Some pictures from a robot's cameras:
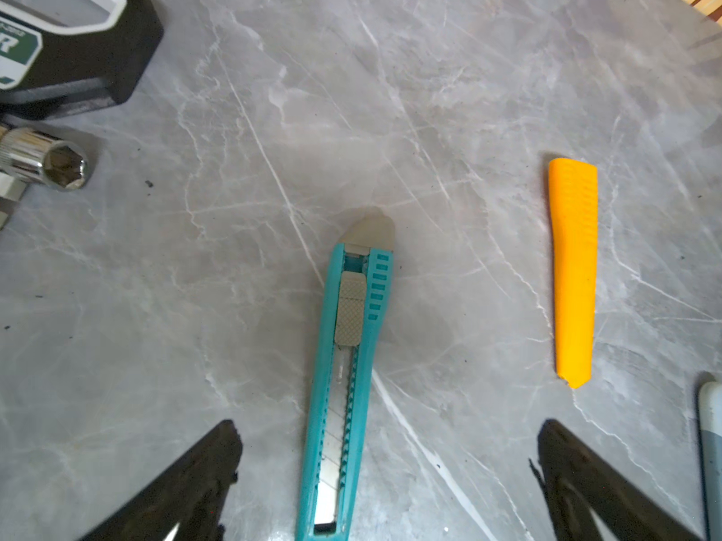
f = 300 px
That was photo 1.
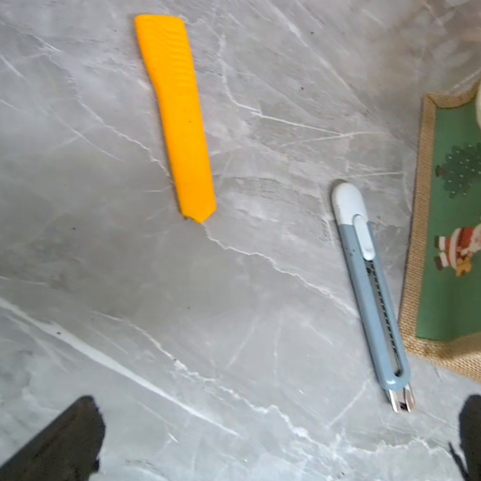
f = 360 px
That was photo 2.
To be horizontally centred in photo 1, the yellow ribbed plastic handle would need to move left.
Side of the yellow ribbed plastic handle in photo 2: left.
